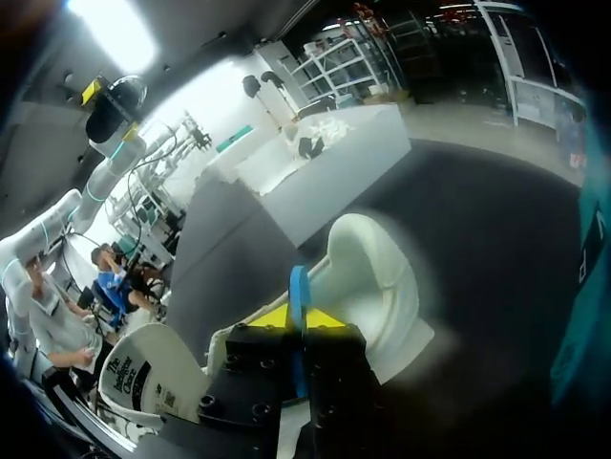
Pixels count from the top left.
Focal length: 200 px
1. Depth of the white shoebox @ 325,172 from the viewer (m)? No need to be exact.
0.3
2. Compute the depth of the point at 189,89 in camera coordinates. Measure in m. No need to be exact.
3.1
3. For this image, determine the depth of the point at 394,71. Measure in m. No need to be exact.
2.1
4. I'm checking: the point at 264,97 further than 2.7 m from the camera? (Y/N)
Y
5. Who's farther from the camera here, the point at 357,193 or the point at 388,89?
point at 388,89
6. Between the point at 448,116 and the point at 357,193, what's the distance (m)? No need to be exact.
2.7
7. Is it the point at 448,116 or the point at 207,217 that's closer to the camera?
point at 207,217
